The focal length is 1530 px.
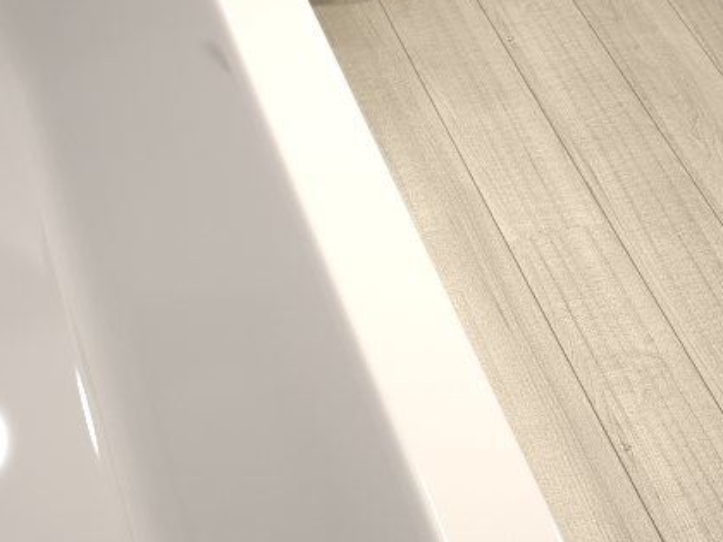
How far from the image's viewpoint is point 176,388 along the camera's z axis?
1607 millimetres

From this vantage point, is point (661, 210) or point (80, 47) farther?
point (661, 210)

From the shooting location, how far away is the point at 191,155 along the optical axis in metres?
1.47

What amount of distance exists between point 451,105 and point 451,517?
1.32m

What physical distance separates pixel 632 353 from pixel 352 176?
0.89 m

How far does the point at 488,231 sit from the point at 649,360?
286 millimetres

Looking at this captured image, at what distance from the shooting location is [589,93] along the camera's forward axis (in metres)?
2.34

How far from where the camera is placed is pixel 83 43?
1874mm

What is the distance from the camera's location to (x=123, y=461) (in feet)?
5.80

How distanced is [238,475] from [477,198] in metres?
0.84

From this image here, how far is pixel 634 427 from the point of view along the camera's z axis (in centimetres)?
194

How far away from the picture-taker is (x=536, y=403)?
6.40 feet

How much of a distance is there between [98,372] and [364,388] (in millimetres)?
794

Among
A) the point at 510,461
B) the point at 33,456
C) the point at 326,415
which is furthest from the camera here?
the point at 33,456

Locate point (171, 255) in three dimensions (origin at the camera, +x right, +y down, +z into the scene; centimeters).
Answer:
(-20, -2, 158)

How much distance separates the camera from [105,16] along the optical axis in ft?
5.74

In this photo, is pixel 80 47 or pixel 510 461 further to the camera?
pixel 80 47

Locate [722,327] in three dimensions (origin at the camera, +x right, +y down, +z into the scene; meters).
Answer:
(0.48, 0.07, 2.06)

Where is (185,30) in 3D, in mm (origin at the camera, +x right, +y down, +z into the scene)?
(-170, -230, 1448)

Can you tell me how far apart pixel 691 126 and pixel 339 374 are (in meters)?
1.30

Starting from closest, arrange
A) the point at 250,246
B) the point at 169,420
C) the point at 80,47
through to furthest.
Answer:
the point at 250,246 < the point at 169,420 < the point at 80,47

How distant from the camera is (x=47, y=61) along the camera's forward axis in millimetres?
2075

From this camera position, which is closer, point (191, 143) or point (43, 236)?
point (191, 143)
